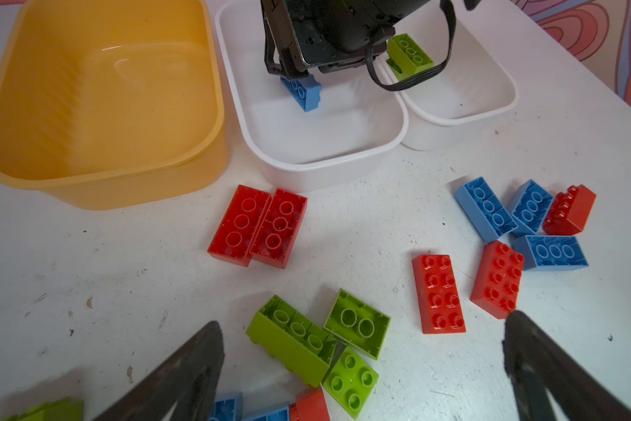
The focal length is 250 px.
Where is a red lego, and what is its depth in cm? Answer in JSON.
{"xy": [438, 297], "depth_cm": 22.1}
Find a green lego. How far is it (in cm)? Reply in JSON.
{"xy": [295, 341], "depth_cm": 17.6}
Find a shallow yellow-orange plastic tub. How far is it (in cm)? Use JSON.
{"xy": [106, 133], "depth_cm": 26.3}
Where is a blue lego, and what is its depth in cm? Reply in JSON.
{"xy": [553, 253], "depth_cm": 27.0}
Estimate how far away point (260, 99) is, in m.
0.314
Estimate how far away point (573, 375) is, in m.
0.060
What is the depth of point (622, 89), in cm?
50.0
